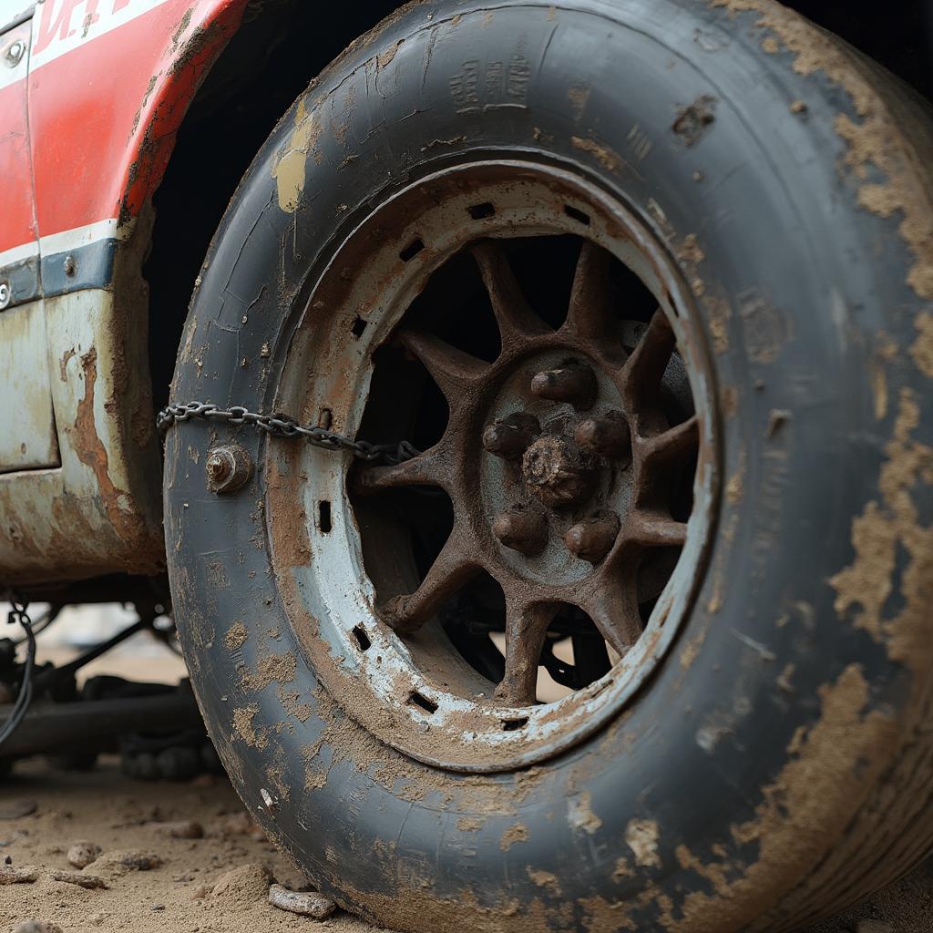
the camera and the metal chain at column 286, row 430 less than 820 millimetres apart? No
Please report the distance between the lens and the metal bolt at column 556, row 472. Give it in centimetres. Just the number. 108.8
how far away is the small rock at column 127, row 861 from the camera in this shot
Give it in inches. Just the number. 48.5
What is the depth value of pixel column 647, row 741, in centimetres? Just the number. 93.8
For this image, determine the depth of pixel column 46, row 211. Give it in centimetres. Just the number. 126.2
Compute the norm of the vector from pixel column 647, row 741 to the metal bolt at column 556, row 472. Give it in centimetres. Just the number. 21.7
